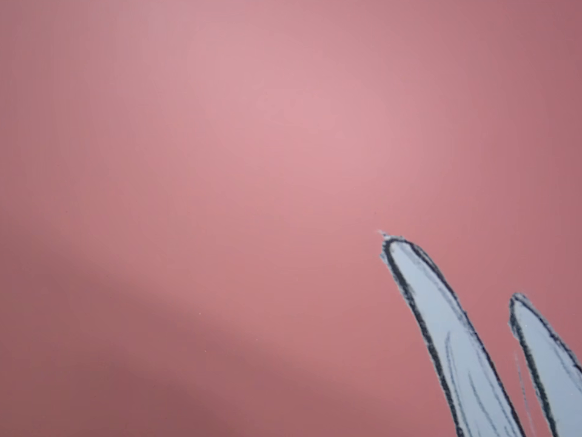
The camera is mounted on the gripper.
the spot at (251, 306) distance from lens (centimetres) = 24.8
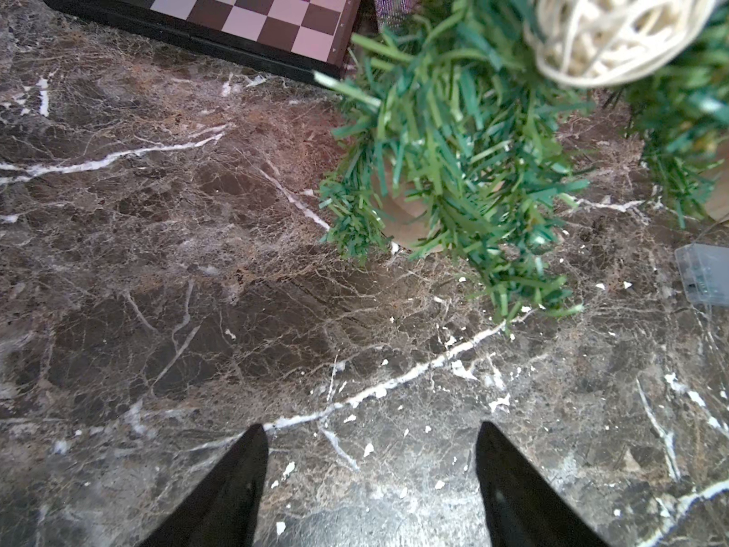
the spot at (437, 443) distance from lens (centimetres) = 22.4
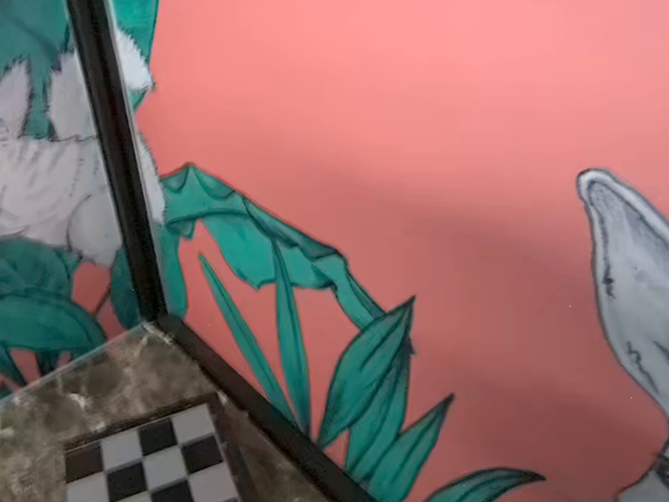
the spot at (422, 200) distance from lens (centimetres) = 32.5
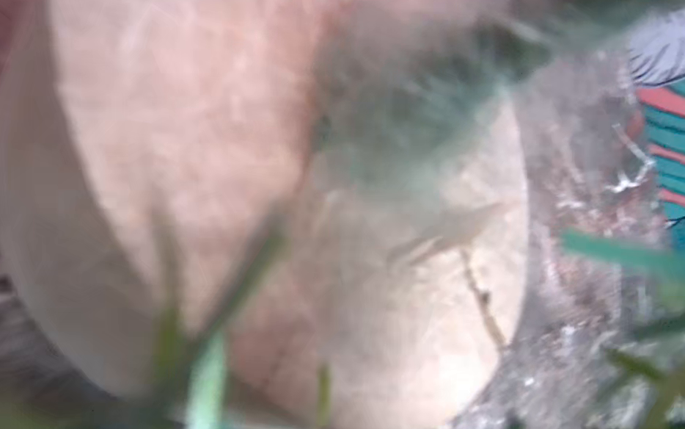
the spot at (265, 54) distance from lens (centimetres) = 6.4
